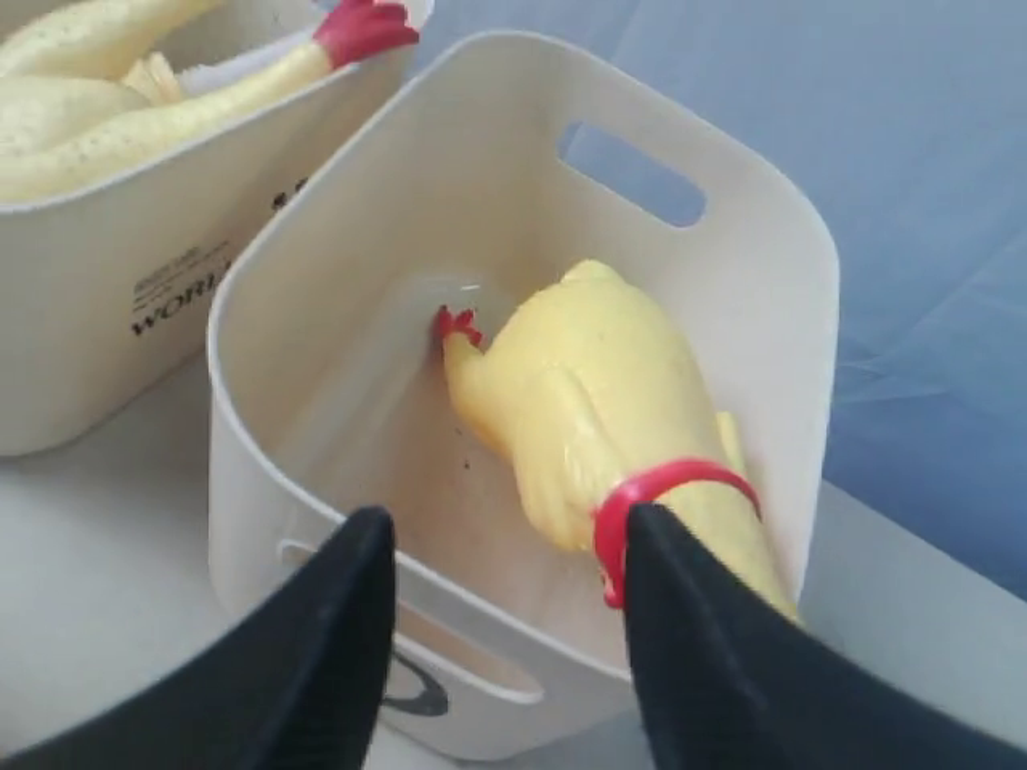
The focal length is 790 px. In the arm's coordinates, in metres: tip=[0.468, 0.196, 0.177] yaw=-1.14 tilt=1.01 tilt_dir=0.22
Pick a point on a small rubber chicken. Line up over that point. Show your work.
Small rubber chicken: at (586, 393)
Going straight down, the gripper lands at: (298, 765)
Error right in the image ~ 0.051 m
Error up in the image ~ 0.084 m
Image right, in the arm's axes = (cos(yaw), sin(yaw)) = (cos(-1.14), sin(-1.14)) = (0.418, -0.909)
Image up, in the arm's axes = (-sin(yaw), cos(yaw)) = (0.909, 0.418)
Move = error right * image right + error up * image up = 0.051 * (0.418, -0.909) + 0.084 * (0.909, 0.418) = (0.098, -0.011) m
New position = tip + move = (0.468, 0.196) + (0.098, -0.011) = (0.566, 0.185) m
Length of the move = sqrt(0.098**2 + (-0.011)**2) = 0.099 m
Already lined up (within 0.02 m)? 0.099 >= 0.02, so no
